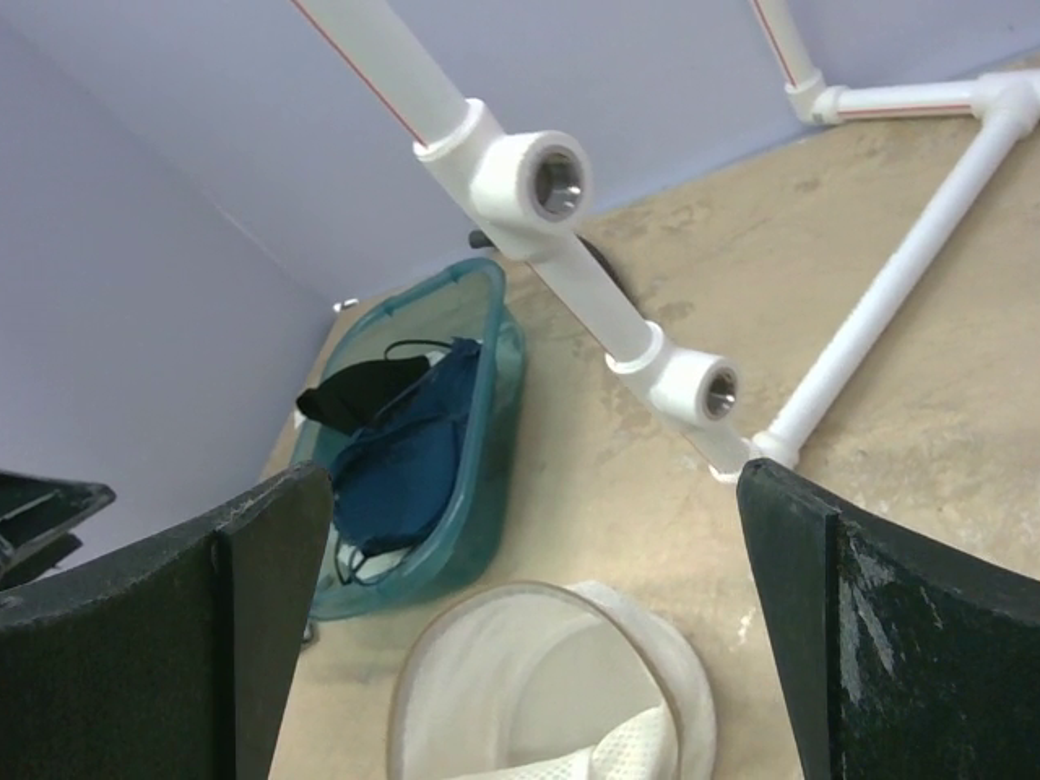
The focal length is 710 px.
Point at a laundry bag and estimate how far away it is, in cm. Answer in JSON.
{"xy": [554, 686], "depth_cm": 48.6}
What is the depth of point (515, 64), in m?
0.709
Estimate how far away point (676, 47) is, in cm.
65.7
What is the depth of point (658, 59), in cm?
67.0
